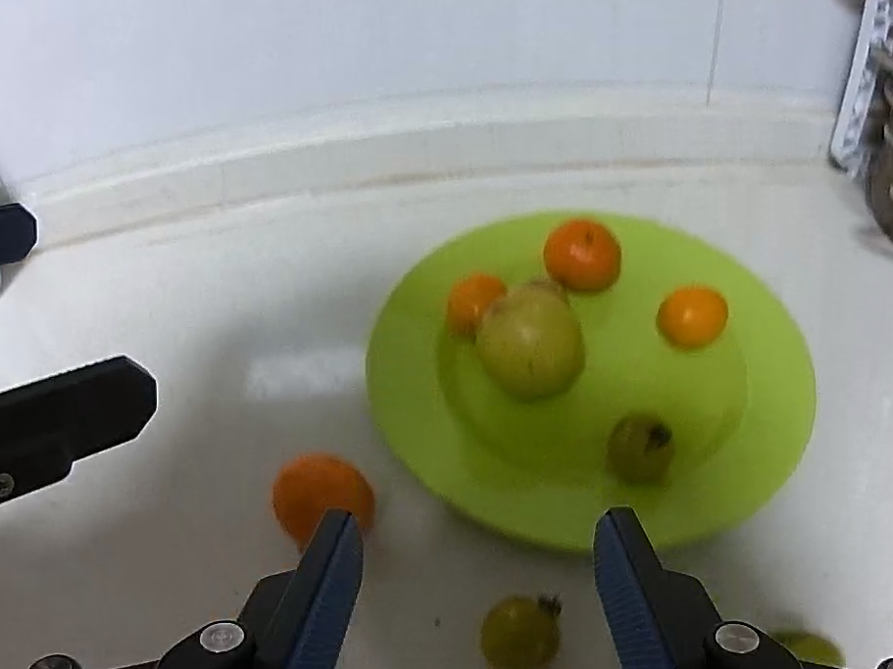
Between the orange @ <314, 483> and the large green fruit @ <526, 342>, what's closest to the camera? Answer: The orange
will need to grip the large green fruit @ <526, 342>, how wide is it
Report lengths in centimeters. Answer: 4.6 centimeters
